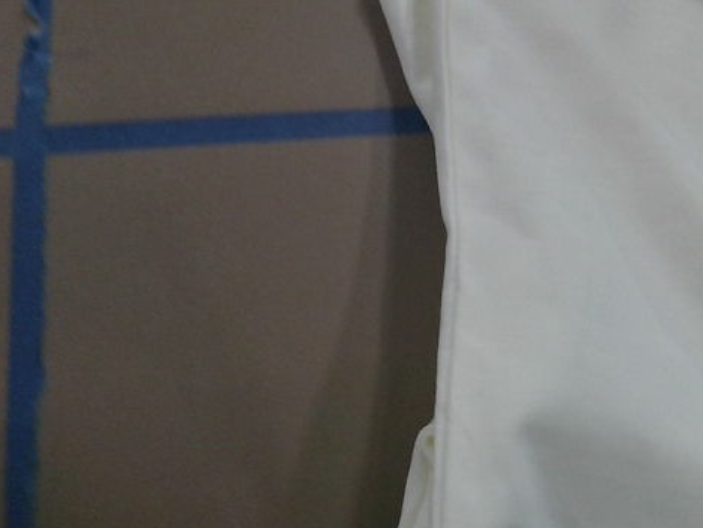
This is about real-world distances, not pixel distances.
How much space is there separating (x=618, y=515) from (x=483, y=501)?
0.043m

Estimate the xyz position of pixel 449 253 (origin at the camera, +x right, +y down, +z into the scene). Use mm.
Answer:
(30, -3, 211)

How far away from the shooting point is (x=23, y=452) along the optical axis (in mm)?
191

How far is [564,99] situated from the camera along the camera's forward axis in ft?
0.768

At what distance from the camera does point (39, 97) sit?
232 mm

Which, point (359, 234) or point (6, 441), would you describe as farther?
point (359, 234)

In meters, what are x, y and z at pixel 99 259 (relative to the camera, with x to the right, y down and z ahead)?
(-0.074, -0.001, 0.212)

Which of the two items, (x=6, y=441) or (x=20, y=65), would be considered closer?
(x=6, y=441)

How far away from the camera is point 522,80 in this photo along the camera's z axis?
0.777 feet

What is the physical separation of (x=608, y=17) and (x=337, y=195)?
12.4 centimetres

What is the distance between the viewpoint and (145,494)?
18.7 cm

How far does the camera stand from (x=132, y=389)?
7.79 inches

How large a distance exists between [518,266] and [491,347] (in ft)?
0.094

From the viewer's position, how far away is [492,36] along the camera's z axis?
0.804 ft

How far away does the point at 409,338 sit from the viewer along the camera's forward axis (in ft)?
0.673

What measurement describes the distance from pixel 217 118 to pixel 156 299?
0.064m

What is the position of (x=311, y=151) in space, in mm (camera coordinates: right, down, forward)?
(-13, -36, 228)

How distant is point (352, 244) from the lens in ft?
0.710

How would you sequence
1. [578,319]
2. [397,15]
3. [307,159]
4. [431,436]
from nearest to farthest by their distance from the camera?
1. [431,436]
2. [578,319]
3. [307,159]
4. [397,15]

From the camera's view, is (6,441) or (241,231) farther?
(241,231)

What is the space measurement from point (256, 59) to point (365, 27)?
0.040m

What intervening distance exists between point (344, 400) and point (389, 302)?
32 millimetres

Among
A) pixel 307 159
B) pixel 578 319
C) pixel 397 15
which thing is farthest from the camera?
pixel 397 15
